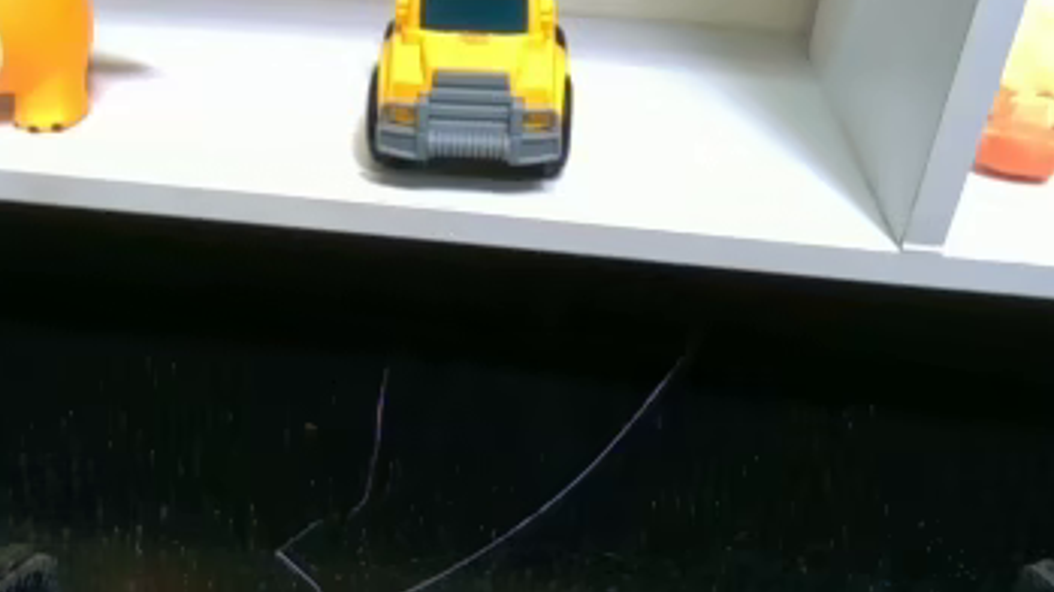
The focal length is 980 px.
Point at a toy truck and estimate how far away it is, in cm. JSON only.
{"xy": [469, 77], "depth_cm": 28.6}
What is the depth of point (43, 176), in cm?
31.1
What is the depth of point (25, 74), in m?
0.317
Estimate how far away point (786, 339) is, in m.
0.408
